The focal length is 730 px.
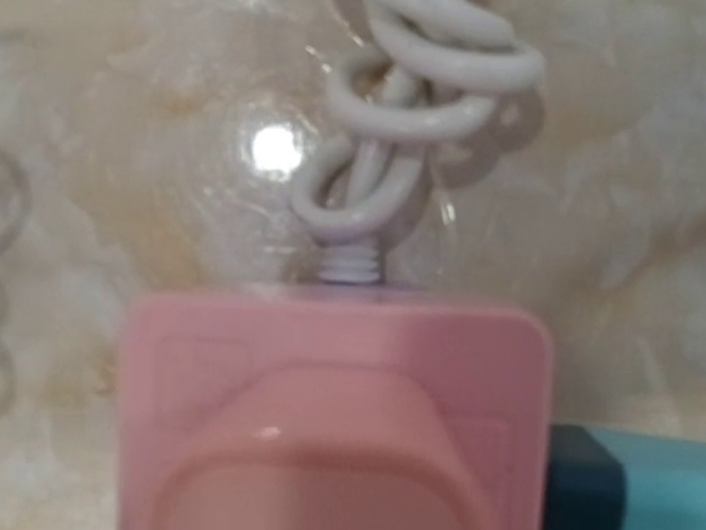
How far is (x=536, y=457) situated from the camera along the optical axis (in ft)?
0.317

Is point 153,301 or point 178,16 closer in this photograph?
point 153,301

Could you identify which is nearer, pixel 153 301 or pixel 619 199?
pixel 153 301

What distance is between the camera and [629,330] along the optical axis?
7.17 inches

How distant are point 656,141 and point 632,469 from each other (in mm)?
107

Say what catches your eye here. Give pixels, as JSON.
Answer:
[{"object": "knotted white cord", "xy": [413, 70]}, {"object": "pink block", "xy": [334, 456]}]

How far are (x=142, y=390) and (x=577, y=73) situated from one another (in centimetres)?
14.1

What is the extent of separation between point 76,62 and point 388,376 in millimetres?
146

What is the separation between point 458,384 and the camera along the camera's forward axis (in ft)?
0.315

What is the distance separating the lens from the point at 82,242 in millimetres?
190

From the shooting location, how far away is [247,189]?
0.188 m

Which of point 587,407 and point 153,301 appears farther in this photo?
point 587,407

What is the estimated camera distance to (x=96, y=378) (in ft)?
0.619

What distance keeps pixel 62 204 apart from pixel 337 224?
0.079 metres

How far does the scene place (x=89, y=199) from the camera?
0.190 meters

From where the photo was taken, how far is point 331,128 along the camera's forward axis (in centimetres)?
18.7

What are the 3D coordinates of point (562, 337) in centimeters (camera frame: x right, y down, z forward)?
(5.3, 1.8, 18.3)

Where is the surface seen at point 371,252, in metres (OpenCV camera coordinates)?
(0.004, -0.003, 0.174)
